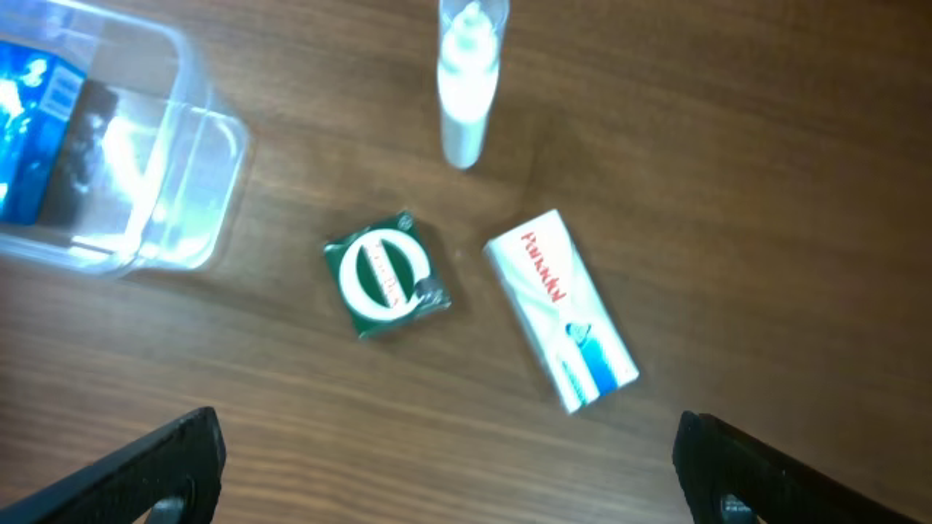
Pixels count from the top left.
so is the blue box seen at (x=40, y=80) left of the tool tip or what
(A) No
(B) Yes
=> B
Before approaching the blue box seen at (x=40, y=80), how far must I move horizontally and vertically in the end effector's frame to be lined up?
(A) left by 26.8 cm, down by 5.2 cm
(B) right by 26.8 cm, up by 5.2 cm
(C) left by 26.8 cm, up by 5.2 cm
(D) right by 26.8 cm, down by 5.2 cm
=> C
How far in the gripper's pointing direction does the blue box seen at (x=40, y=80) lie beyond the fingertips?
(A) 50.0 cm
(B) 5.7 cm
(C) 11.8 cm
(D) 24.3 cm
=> D
